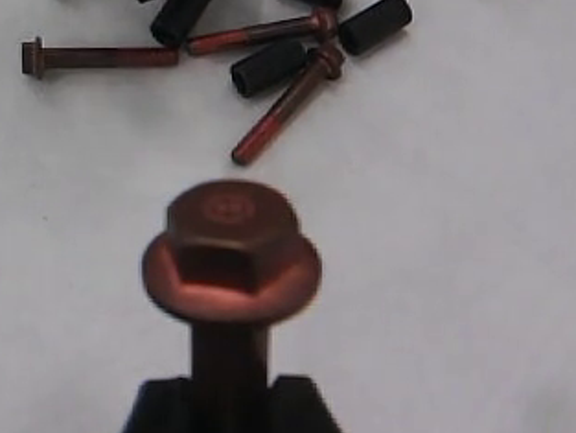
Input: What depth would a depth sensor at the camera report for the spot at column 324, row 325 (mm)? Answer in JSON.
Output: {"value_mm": 404}
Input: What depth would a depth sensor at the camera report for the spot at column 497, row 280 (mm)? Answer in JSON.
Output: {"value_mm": 422}
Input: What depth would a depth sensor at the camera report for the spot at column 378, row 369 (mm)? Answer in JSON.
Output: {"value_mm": 401}
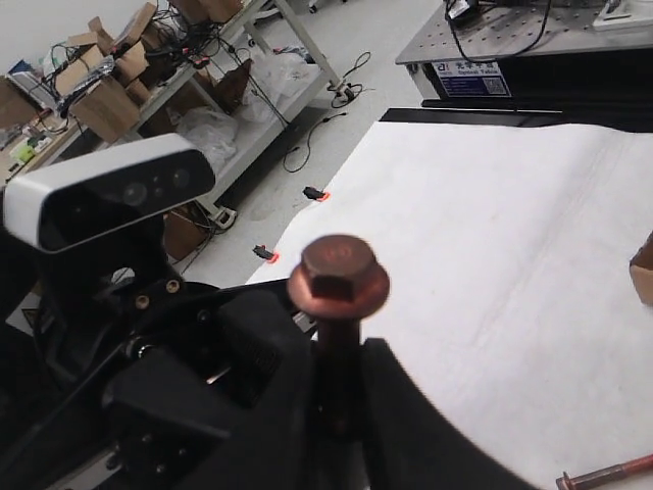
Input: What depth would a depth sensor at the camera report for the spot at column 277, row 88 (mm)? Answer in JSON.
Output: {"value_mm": 2607}
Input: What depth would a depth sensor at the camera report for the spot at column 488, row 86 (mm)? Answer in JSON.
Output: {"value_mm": 729}
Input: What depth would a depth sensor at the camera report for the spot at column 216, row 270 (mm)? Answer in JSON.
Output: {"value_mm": 2288}
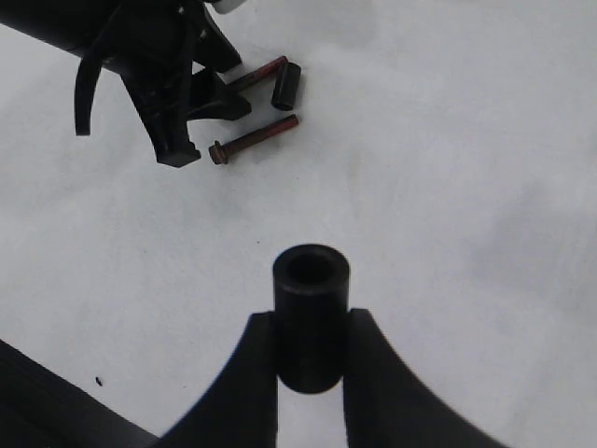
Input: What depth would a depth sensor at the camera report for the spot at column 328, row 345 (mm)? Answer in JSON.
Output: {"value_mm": 106}
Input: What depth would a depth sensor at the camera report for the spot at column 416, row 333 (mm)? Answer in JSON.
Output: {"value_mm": 322}
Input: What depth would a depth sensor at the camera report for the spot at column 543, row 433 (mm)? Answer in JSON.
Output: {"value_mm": 296}
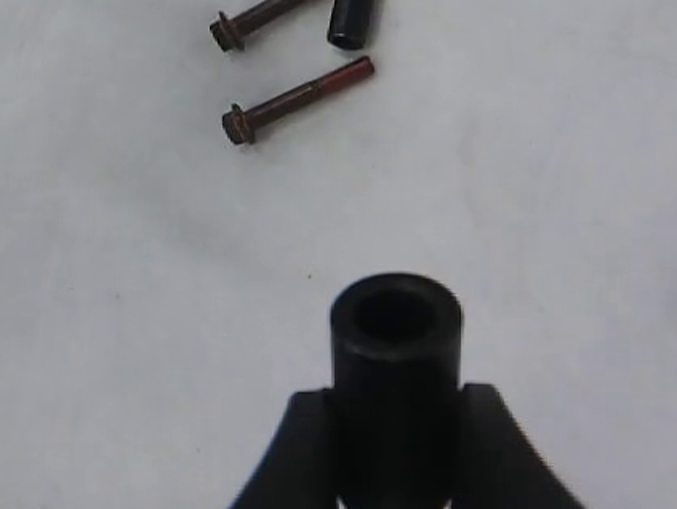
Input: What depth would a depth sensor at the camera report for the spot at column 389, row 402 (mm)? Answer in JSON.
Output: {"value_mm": 102}
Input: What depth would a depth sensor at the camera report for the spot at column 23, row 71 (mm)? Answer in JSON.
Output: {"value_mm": 411}
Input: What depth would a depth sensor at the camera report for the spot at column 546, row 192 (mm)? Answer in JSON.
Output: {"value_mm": 335}
